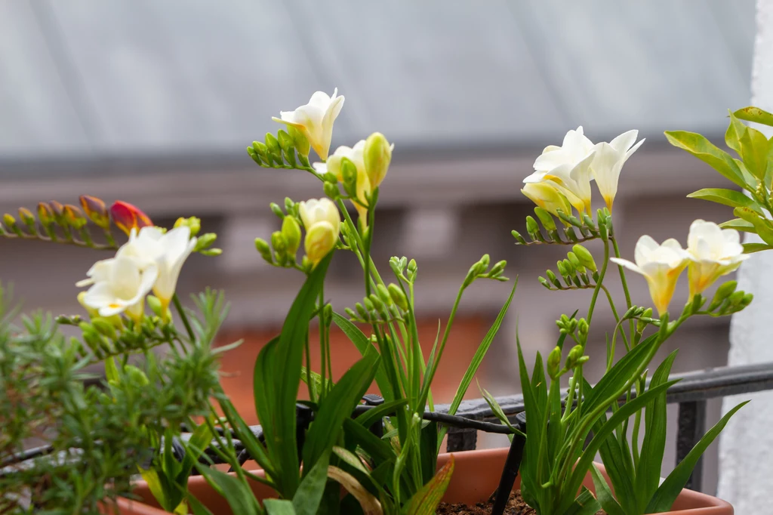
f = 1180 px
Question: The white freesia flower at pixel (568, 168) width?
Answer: 5.1 cm

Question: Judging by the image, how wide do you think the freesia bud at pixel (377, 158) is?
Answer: 1.7 cm

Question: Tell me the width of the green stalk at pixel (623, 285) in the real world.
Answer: 0.4 cm

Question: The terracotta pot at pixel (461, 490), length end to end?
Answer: 48.6 cm

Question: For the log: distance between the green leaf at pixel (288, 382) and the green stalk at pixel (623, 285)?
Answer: 25.7 cm

